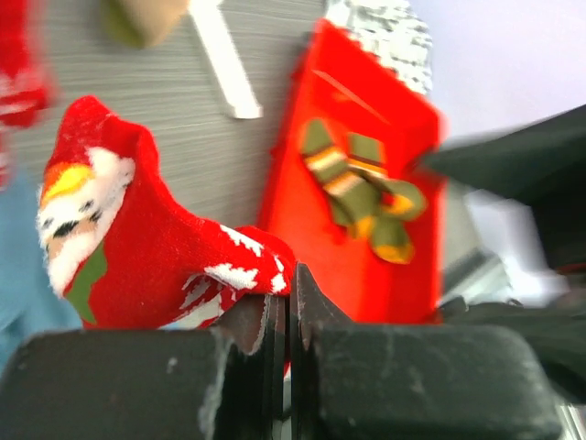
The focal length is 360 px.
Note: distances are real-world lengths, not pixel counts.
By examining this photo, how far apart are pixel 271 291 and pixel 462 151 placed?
113 mm

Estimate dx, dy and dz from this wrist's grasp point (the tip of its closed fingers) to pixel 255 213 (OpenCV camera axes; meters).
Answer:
(-0.046, -0.030, 0.315)

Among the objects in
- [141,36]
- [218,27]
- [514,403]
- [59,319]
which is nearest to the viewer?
[514,403]

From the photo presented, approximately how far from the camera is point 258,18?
0.55 meters

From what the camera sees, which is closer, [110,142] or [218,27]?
[110,142]

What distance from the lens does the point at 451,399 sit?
3.0cm

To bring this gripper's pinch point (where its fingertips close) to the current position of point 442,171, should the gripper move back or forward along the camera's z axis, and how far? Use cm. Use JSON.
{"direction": "forward", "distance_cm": 1.9}

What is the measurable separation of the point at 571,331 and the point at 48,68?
1.526ft

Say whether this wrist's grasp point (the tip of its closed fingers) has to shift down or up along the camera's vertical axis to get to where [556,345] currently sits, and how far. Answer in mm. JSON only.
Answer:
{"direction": "down", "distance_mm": 27}

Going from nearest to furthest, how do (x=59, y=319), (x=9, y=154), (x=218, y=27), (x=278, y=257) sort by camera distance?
(x=278, y=257)
(x=59, y=319)
(x=9, y=154)
(x=218, y=27)

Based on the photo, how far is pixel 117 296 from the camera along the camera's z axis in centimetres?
11.6

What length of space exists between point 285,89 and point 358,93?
0.15m

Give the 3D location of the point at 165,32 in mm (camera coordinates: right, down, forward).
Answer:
(-140, -205, 386)

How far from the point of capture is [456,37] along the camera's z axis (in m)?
0.77

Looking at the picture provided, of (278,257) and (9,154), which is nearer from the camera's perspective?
(278,257)

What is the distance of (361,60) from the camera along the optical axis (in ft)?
1.86

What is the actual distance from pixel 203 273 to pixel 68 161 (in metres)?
0.07

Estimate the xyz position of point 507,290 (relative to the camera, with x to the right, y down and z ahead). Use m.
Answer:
(0.480, 0.153, 0.799)

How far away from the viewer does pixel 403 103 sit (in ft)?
2.07

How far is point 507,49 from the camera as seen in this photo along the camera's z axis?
27.56 inches

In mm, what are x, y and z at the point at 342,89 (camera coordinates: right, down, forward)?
(85, -229, 620)

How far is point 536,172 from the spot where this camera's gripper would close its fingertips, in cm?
12.6

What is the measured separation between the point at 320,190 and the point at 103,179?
43.0cm

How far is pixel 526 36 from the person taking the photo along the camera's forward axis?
2.204ft

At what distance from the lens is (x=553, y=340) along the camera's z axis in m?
0.13

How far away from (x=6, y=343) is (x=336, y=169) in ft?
1.41
